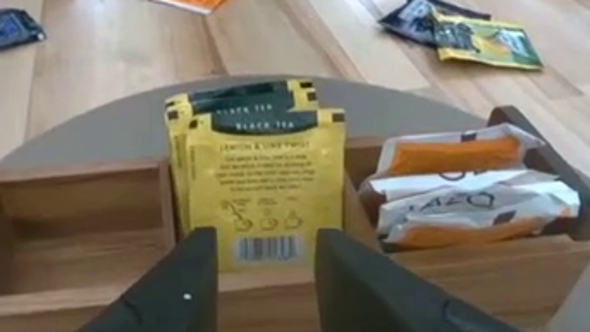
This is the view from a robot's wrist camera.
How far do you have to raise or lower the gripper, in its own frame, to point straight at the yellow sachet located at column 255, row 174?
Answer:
Down 3.3 cm
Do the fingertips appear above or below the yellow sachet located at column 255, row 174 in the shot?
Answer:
Below
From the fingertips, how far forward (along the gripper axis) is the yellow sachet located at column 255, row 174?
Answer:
Roughly 11.9 cm
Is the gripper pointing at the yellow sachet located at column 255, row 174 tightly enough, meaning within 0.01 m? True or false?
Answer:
False
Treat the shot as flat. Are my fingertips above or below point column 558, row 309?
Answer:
Above
